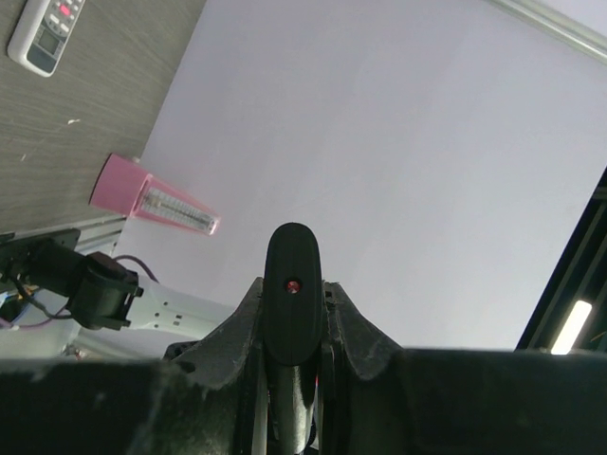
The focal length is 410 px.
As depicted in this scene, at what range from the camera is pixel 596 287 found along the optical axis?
86.48 inches

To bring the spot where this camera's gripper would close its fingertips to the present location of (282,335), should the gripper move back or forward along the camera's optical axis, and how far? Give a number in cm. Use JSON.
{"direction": "back", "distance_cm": 5.8}

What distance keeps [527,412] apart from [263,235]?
33.53 inches

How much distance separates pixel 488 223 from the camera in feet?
2.935

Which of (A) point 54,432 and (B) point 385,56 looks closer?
(A) point 54,432

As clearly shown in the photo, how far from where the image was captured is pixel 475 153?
0.874 meters

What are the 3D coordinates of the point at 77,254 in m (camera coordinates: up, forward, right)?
(-0.037, 0.561, -0.310)

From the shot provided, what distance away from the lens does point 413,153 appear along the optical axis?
2.850 ft

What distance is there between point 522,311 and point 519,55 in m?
0.560

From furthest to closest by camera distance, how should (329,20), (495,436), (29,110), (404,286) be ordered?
(404,286)
(329,20)
(29,110)
(495,436)

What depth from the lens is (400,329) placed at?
3.005 feet

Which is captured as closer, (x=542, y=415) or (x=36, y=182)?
(x=542, y=415)

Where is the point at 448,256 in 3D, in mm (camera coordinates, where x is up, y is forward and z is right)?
(-64, 900, 319)

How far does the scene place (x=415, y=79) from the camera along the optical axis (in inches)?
33.47

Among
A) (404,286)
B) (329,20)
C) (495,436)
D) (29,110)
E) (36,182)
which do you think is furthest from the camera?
(404,286)

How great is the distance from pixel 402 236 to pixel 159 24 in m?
0.609

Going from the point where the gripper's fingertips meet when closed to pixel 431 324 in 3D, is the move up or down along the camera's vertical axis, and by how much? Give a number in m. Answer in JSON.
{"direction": "down", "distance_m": 0.200}

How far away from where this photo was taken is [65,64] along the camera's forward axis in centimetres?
45.6

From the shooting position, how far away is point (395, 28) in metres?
0.836

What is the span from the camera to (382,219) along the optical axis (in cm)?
88.4

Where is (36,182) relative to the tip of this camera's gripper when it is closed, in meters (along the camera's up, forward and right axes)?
(0.074, 0.351, -0.325)

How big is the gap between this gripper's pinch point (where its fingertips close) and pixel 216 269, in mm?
758

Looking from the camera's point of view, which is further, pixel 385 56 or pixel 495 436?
pixel 385 56

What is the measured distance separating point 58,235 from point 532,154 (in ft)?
3.005

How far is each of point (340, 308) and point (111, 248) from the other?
863 mm

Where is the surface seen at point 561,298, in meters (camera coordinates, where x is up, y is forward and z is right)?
(-0.412, 2.355, 1.502)

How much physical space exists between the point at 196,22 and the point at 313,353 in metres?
0.834
